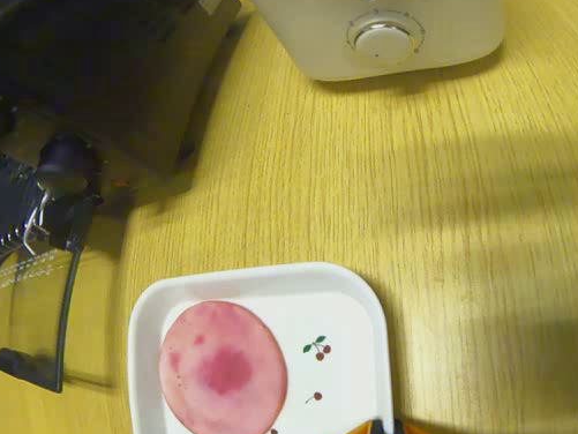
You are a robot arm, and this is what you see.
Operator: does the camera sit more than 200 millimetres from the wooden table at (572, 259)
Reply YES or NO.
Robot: NO
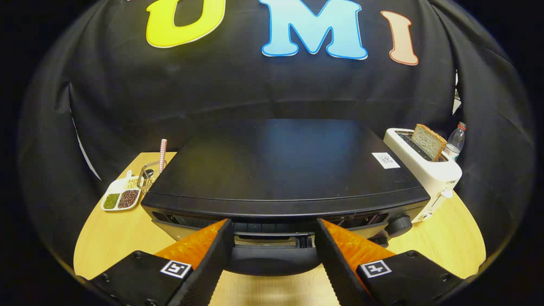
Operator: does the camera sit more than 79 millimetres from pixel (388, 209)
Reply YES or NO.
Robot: YES
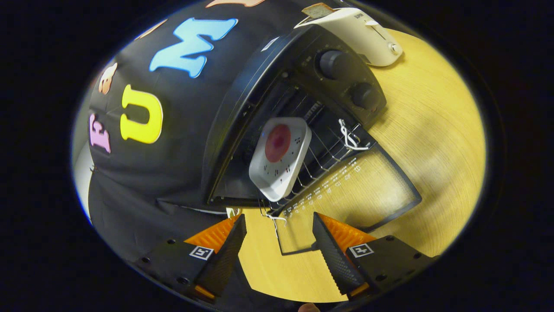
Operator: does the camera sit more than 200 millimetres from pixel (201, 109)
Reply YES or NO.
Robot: YES
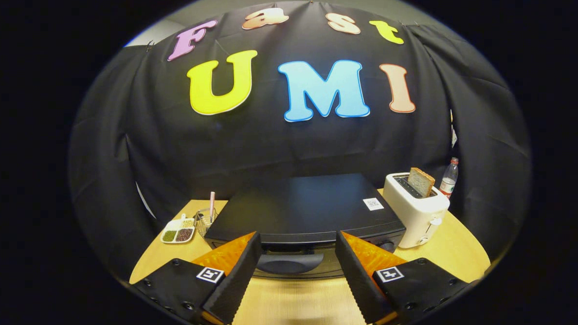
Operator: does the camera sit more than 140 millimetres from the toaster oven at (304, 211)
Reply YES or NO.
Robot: YES
